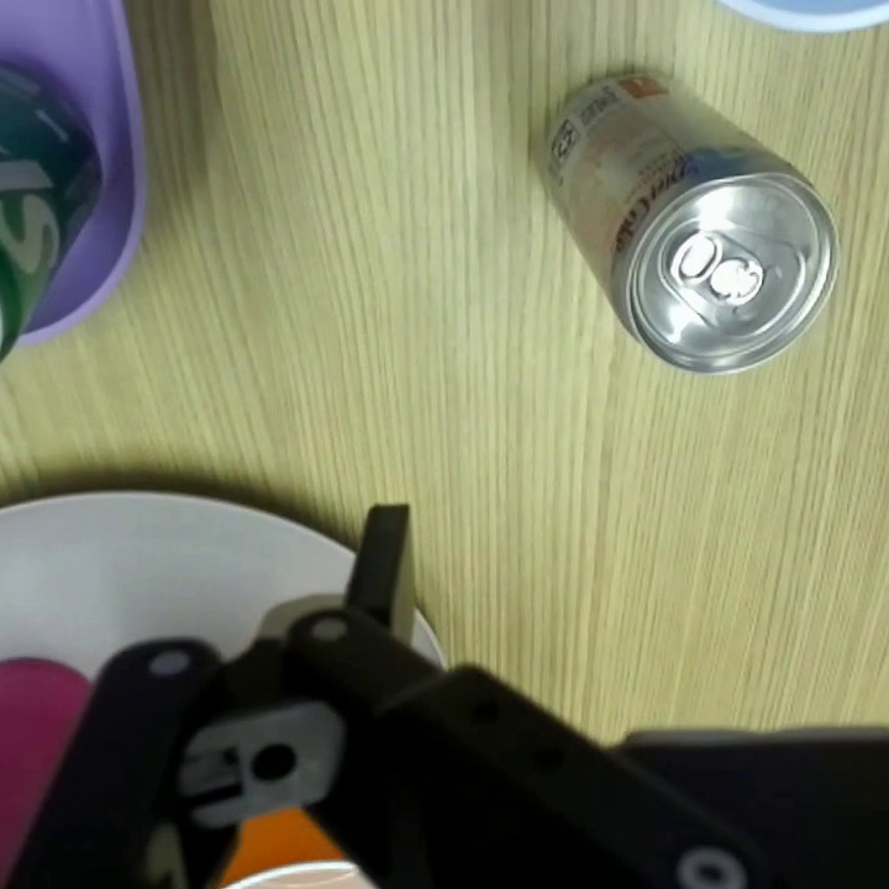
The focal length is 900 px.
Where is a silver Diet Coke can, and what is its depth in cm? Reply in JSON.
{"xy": [700, 224], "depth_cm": 21.3}
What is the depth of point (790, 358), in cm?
36.1
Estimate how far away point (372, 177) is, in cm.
30.2
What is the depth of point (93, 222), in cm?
28.8
